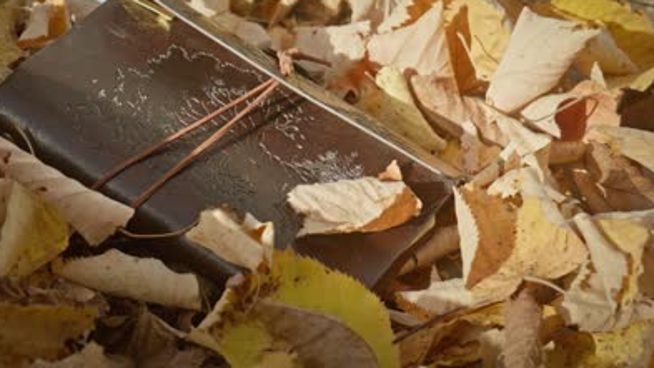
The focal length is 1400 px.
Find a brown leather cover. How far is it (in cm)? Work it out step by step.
Pixel: (172, 92)
Edge pixels: (19, 69), (425, 225)
Size in pixels = sqrt((425 - 19)^2 + (225 - 69)^2) = 435 px
Actual size ≈ 20.7 cm
Depth = focal length * actual size / size in pixels = 1400 * 20.7 / 435 = 66.6 cm
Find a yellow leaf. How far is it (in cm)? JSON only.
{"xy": [22, 330], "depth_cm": 58.0}
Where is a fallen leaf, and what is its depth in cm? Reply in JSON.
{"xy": [57, 188], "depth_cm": 63.0}
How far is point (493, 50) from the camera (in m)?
0.748
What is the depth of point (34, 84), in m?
0.664
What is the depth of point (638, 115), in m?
0.774
